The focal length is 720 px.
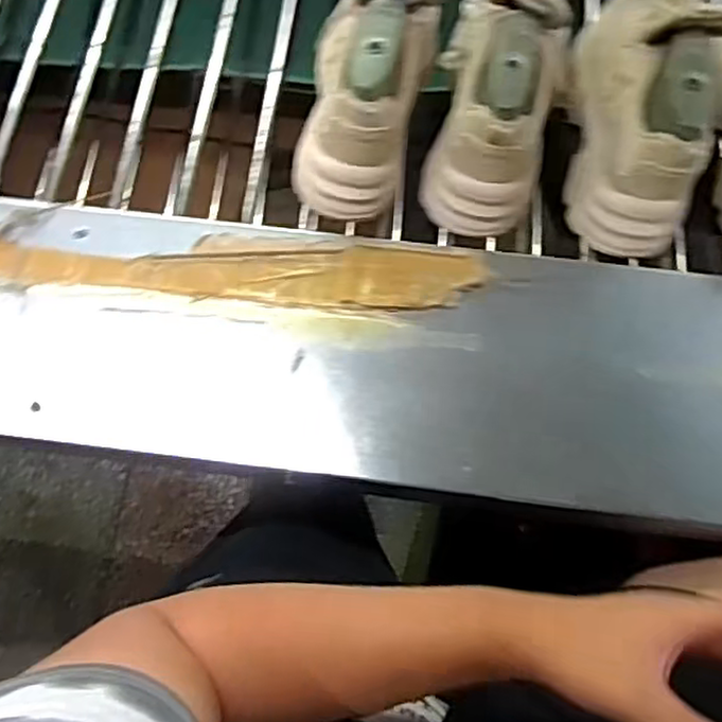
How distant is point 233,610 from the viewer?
16.13 inches

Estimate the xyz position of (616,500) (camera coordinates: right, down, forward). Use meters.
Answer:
(0.219, 0.123, 0.658)

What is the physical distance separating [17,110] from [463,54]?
50.3 cm

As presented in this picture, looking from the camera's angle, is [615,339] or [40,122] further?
[40,122]

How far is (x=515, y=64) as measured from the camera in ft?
2.195

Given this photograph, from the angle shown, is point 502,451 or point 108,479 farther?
point 108,479

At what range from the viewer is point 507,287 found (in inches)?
27.31

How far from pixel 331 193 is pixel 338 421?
24.4 centimetres

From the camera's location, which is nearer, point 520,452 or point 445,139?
point 520,452

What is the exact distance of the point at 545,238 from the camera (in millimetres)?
1176

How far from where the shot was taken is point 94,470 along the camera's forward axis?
4.371ft

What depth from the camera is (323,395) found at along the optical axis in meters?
0.648

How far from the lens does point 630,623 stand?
0.388m

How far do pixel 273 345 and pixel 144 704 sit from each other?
394 millimetres

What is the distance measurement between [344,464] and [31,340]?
12.16 inches

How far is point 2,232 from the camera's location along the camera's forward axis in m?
0.682

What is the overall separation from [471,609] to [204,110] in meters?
0.627

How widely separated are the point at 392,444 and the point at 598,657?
0.277 meters

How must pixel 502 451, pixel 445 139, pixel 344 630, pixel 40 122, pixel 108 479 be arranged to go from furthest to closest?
pixel 108 479 > pixel 40 122 > pixel 445 139 > pixel 502 451 > pixel 344 630

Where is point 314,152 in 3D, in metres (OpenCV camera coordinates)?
(-0.049, -0.208, 0.727)

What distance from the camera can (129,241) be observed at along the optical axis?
0.689 m

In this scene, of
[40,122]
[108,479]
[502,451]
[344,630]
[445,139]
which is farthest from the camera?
[108,479]

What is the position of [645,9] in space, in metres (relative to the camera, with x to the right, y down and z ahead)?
(0.281, -0.353, 0.775)
